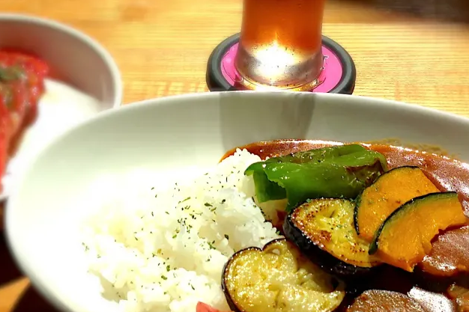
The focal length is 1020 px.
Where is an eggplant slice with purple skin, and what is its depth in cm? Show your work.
Location: (279, 287)
Endpoints: (222, 272), (340, 302)
Apparent size = sqrt((340 - 222)^2 + (302 - 272)^2) = 122 px
Physical size: about 5.2 cm
Depth = focal length * physical size / apparent size = 1020 * 5.2 / 122 = 43.5 cm
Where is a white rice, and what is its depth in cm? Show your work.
Location: (174, 242)
Endpoints: (118, 307), (253, 155)
Apparent size = sqrt((253 - 118)^2 + (307 - 155)^2) = 203 px
Physical size: about 9.4 cm
Depth = focal length * physical size / apparent size = 1020 * 9.4 / 203 = 47.2 cm
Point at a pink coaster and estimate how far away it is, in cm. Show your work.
Location: (325, 76)
Endpoints: (222, 64), (343, 72)
Apparent size = sqrt((343 - 222)^2 + (72 - 64)^2) = 121 px
Physical size: about 7.3 cm
Depth = focal length * physical size / apparent size = 1020 * 7.3 / 121 = 61.5 cm
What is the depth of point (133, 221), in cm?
47.4
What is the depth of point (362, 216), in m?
0.46
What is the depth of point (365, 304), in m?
0.44
